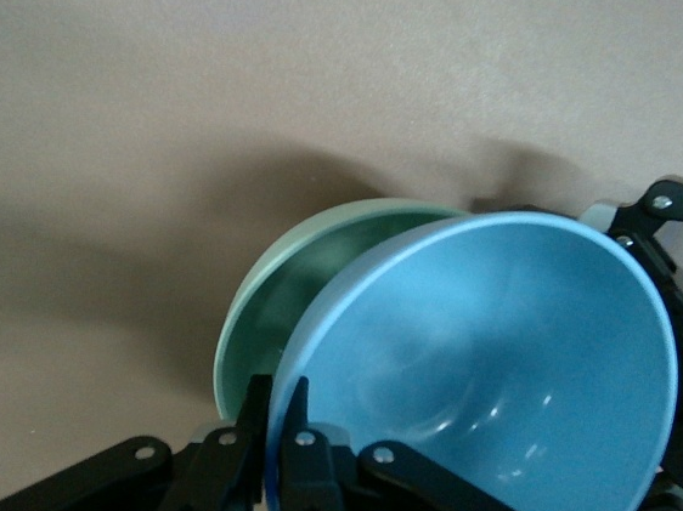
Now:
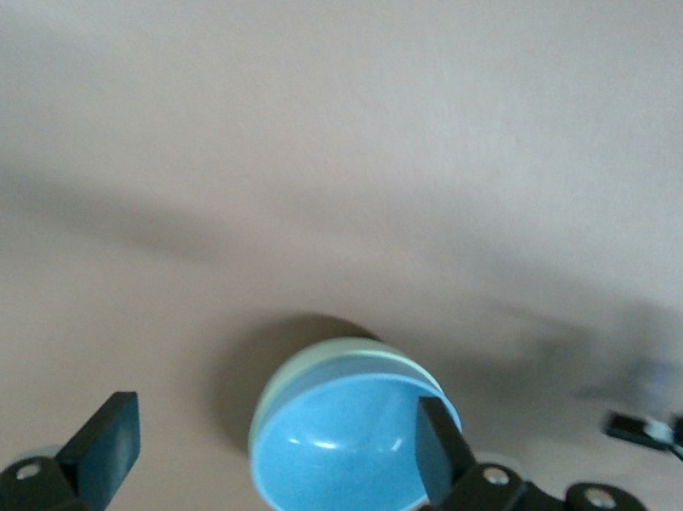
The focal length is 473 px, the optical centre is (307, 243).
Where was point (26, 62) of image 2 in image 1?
out of view
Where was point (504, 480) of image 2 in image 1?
on the gripper
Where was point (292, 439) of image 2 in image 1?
hidden
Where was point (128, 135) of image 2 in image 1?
out of view
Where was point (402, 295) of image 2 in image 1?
[461, 139]
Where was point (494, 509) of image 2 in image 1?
on the gripper
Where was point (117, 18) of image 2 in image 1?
out of view
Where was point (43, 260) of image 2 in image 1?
out of view
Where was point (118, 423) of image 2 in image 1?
on the gripper
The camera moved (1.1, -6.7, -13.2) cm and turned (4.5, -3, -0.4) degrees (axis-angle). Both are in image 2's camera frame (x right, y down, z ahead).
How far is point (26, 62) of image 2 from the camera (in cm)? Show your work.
Match in image 1: out of view, so can't triangulate
Depth ~ 26.1 cm
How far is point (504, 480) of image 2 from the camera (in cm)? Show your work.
Match in image 1: it moves with the camera, so can't triangulate
Depth ~ 10.2 cm
